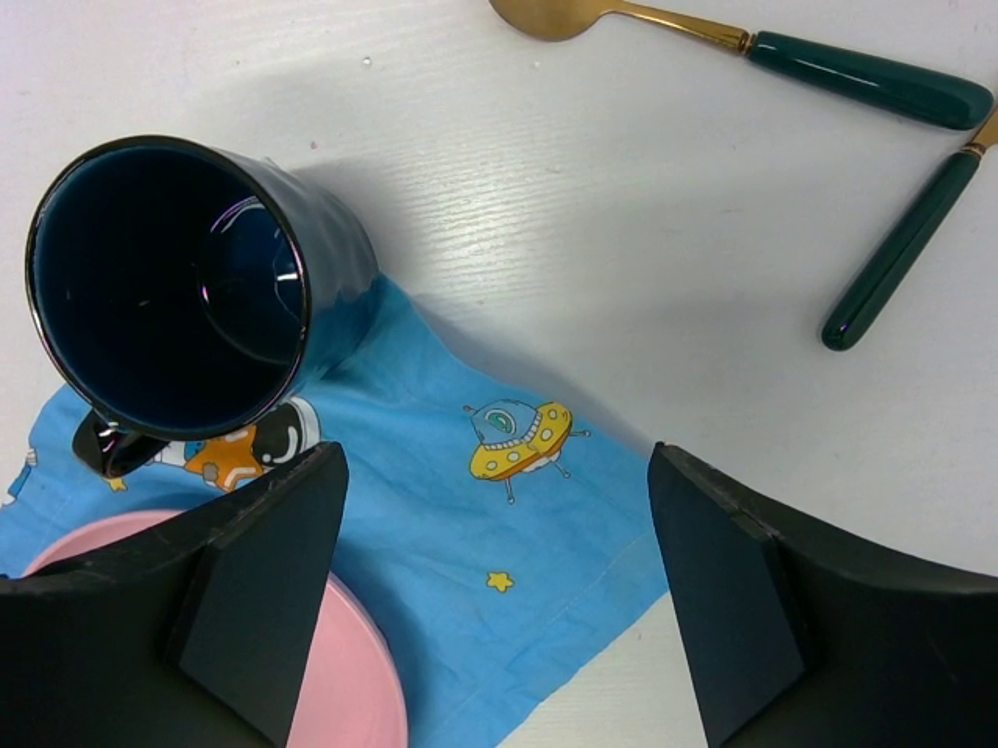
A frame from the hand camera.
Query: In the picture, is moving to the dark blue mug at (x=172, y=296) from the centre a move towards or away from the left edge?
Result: Towards.
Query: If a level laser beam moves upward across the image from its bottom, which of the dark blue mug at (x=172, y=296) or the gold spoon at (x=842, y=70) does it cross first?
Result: The dark blue mug.
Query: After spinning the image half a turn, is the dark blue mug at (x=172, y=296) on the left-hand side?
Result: No.
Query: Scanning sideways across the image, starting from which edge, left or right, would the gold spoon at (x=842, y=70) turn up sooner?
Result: Right.
